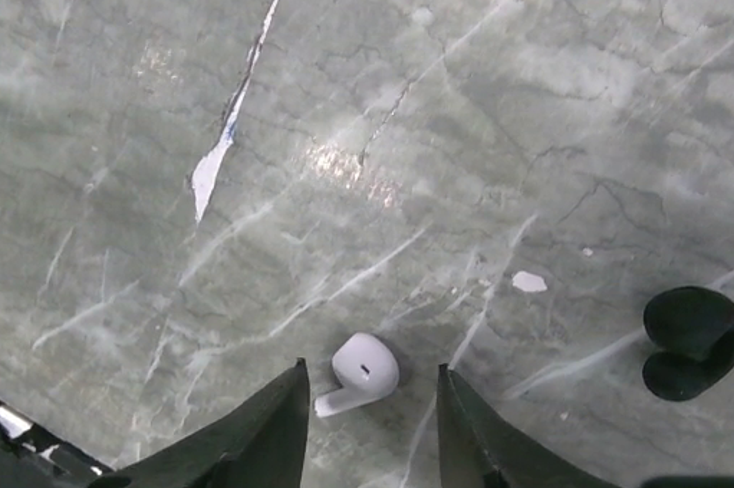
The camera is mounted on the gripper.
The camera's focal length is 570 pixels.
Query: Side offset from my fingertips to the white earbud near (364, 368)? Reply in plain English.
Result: It's 0.2 centimetres left.
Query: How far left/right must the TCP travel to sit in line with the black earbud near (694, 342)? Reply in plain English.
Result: From here, 7.2 centimetres right.
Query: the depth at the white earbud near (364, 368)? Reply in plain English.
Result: The white earbud near (364, 368) sits about 14.7 centimetres away.
